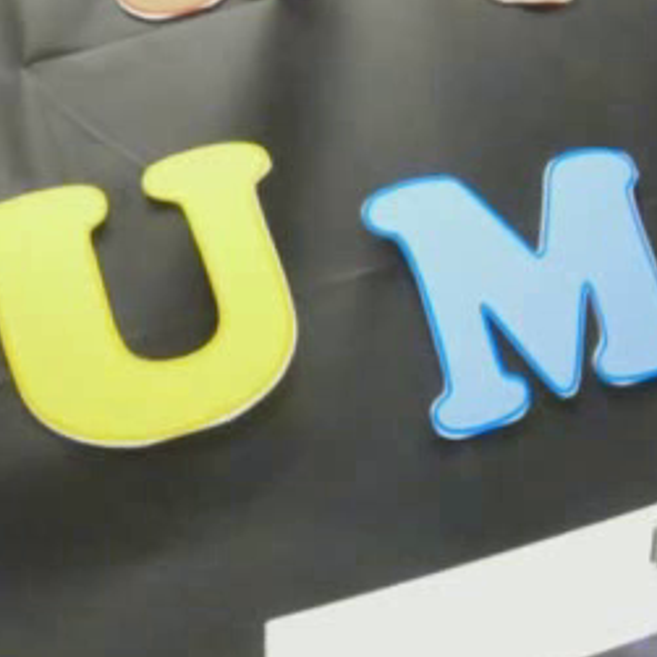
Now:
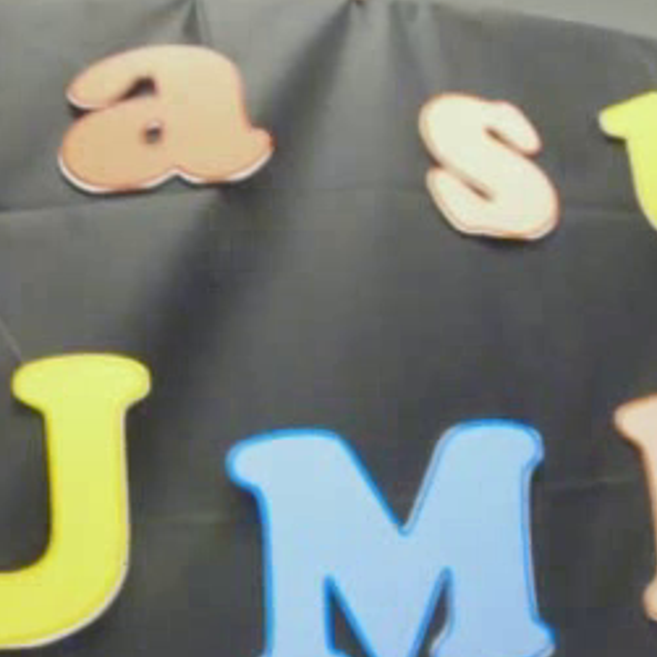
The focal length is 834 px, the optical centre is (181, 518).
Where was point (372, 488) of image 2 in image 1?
[499, 219]
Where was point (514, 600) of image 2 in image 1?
[654, 305]
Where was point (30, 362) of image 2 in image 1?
[152, 164]
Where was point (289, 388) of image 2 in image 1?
[396, 149]
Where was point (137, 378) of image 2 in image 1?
[257, 158]
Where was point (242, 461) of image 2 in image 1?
[376, 213]
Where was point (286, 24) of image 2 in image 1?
out of view
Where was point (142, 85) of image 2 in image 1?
out of view
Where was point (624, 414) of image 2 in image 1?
out of view
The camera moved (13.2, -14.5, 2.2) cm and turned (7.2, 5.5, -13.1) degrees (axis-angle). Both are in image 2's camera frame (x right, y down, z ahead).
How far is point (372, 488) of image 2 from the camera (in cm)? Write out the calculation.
In image 1: (499, 219)
Lens distortion: too large to triangulate
Depth by eye ≈ 88.4 cm
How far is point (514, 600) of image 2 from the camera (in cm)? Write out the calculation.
In image 1: (654, 305)
Lens distortion: too large to triangulate
Depth by eye ≈ 87.6 cm
